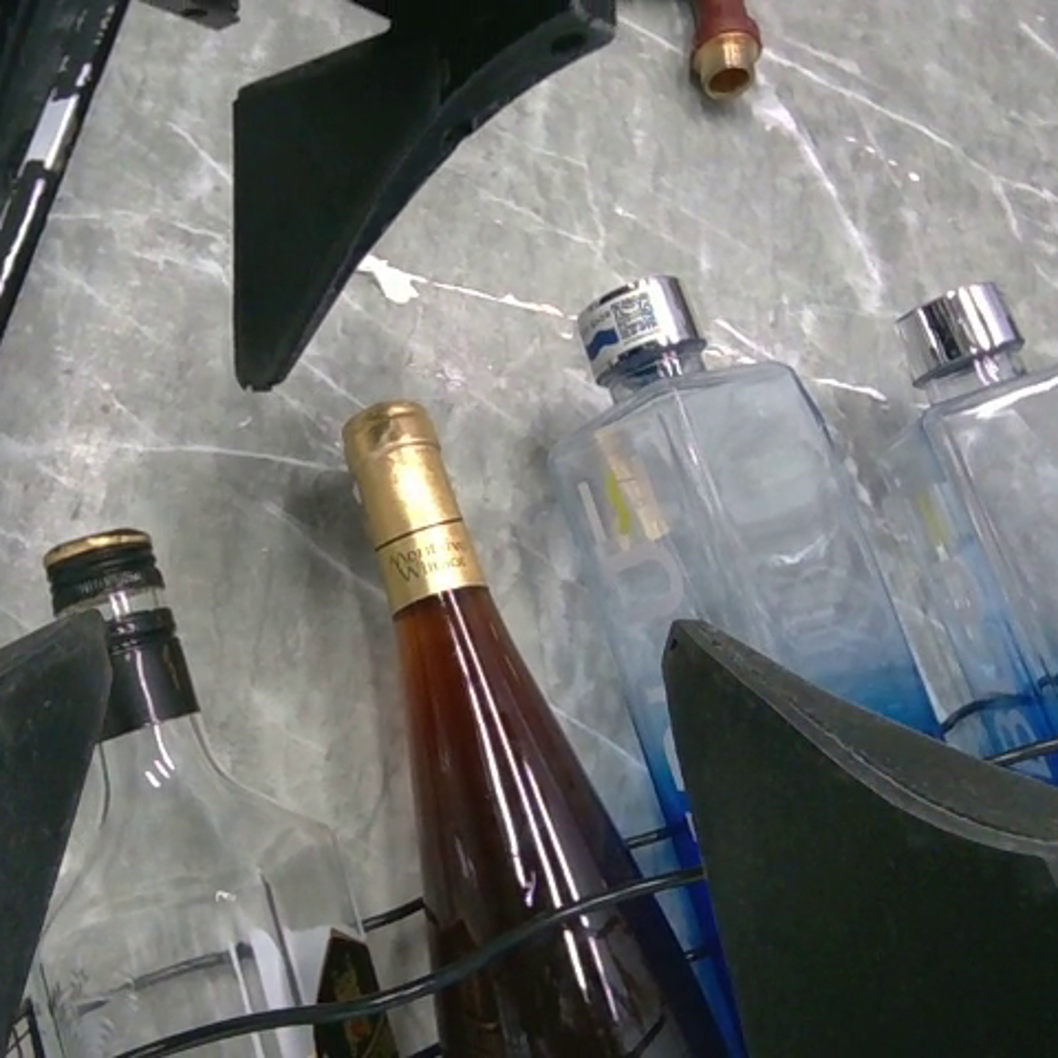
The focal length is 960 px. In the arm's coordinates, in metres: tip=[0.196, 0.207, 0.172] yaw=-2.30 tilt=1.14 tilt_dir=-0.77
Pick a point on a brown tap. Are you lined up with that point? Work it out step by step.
Brown tap: at (726, 45)
Where the gripper would land if lowered vertically: (346, 720)
Error right in the image ≈ 0.138 m
Error up in the image ≈ 0.255 m
Image right, in the arm's axes = (cos(yaw), sin(yaw)) = (cos(-2.30), sin(-2.30)) = (-0.666, -0.746)
Image up, in the arm's axes = (-sin(yaw), cos(yaw)) = (0.746, -0.666)
Move = error right × image right + error up × image up = 0.138 × (-0.666, -0.746) + 0.255 × (0.746, -0.666) = (0.098, -0.273) m
Target = tip + move = (0.196, 0.207) + (0.098, -0.273) = (0.294, -0.066) m
Distance to move = √(0.098² + (-0.273)²) = 0.290 m
Lined up (within 0.02 m)? 0.290 ≥ 0.02, so no
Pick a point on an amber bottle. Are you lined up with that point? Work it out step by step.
Amber bottle: at (589, 992)
Where the gripper would land if lowered vertically: (346, 720)
Error right in the image ≈ 0.060 m
Error up in the image ≈ -0.070 m
Image right, in the arm's axes = (cos(yaw), sin(yaw)) = (cos(-2.30), sin(-2.30)) = (-0.666, -0.746)
Image up, in the arm's axes = (-sin(yaw), cos(yaw)) = (0.746, -0.666)
Move = error right × image right + error up × image up = 0.060 × (-0.666, -0.746) + (-0.070) × (0.746, -0.666) = (-0.092, 0.002) m
Target = tip + move = (0.196, 0.207) + (-0.092, 0.002) = (0.104, 0.209) m
Distance to move = √((-0.092)² + 0.002²) = 0.092 m
Lined up (within 0.02 m)? 0.092 ≥ 0.02, so no
